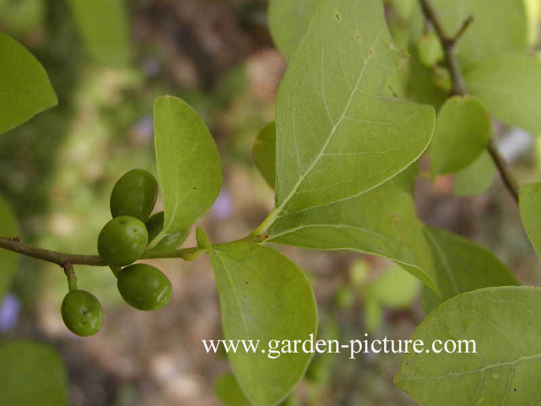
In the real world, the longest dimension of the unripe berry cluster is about 1.1 inches.
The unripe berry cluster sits 5.4 inches from the camera.
